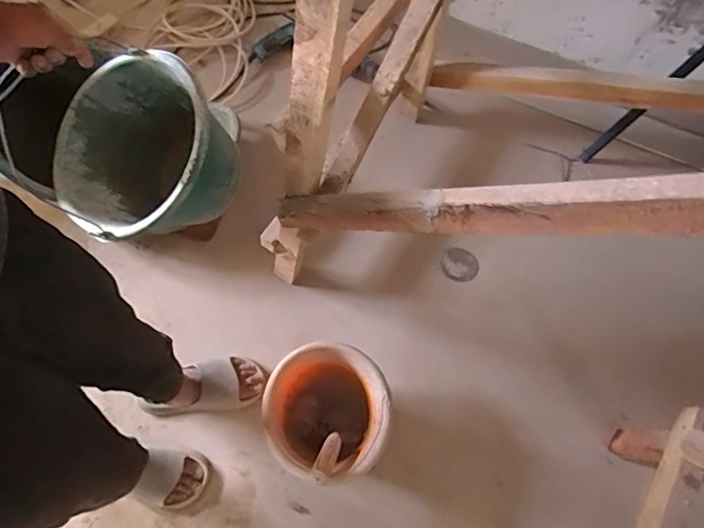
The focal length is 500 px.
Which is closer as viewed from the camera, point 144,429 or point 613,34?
point 144,429

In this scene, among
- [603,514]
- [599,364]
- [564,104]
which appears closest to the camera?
[603,514]

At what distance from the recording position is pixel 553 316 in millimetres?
1171

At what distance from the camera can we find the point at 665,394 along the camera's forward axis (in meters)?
1.125

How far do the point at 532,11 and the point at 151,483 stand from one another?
1.387m

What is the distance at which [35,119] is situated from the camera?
0.792 metres

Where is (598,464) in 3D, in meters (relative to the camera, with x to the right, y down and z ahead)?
(0.501, 0.408, 1.075)

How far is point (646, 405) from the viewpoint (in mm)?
1121

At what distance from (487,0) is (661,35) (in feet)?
1.328

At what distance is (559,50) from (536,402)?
879 mm

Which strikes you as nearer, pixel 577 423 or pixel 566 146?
pixel 577 423

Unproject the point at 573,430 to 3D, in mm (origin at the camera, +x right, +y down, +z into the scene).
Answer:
(465, 351, 1106)

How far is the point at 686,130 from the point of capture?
128.7 cm

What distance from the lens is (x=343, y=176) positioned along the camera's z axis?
87.6cm

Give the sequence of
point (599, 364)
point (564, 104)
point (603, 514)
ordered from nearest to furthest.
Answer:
point (603, 514) → point (599, 364) → point (564, 104)

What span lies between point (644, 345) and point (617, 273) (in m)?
0.167

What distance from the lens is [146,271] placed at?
1206mm

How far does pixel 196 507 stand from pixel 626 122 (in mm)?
1291

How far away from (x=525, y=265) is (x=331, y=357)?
1.634 feet

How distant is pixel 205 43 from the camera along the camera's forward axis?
4.551 ft

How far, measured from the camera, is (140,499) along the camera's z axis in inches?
40.10

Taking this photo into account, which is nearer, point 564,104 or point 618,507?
point 618,507

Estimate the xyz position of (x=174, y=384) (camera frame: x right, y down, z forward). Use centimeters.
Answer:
(-34.5, 23.3, 96.8)
